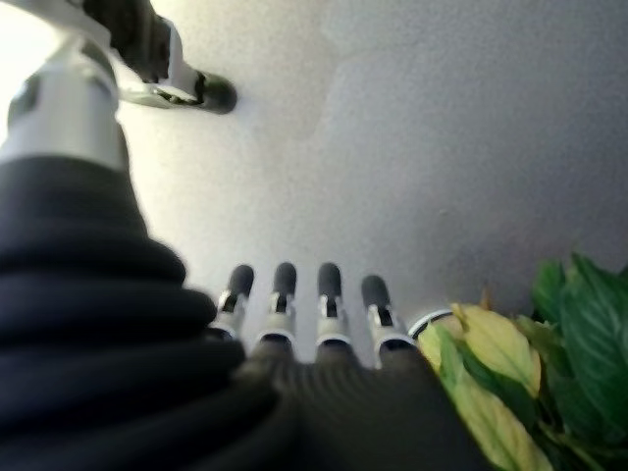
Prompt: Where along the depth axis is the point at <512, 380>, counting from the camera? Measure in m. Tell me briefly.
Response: The z-distance from the camera to the point at <512, 380> is 0.350 m.

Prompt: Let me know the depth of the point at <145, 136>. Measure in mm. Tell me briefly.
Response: The point at <145, 136> has a depth from the camera of 465 mm.

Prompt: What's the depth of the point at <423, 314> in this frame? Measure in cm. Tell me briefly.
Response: The z-distance from the camera to the point at <423, 314> is 64.6 cm.

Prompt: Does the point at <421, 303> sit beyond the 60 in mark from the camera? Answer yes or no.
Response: no

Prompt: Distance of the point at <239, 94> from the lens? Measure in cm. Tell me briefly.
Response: The point at <239, 94> is at a depth of 45.5 cm.

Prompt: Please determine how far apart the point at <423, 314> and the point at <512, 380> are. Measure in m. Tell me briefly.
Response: Between the point at <423, 314> and the point at <512, 380>, the distance is 0.297 m.

